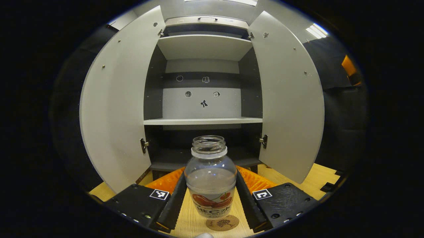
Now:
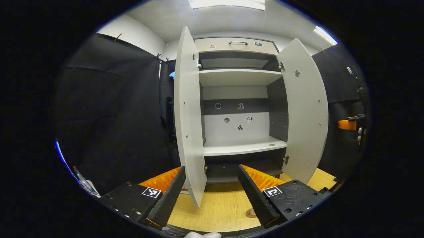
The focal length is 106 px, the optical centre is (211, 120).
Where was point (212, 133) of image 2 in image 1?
[170, 108]
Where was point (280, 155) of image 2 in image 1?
[255, 138]
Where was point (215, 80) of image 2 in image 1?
[177, 50]
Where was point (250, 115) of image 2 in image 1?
[217, 90]
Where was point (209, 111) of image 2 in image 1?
[168, 84]
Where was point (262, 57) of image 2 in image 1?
[233, 31]
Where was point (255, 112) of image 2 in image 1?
[223, 87]
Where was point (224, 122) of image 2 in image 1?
[185, 96]
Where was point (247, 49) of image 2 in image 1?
[216, 22]
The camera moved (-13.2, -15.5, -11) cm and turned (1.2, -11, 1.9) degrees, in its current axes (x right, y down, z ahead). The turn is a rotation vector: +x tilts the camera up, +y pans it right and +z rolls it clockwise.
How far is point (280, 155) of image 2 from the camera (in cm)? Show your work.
Same point in image 1: (255, 138)
Lens distortion: too large to triangulate
Estimated depth ≈ 51.0 cm
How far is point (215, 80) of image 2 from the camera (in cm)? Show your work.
Same point in image 1: (177, 50)
Lens distortion: too large to triangulate
Estimated depth ≈ 57.9 cm
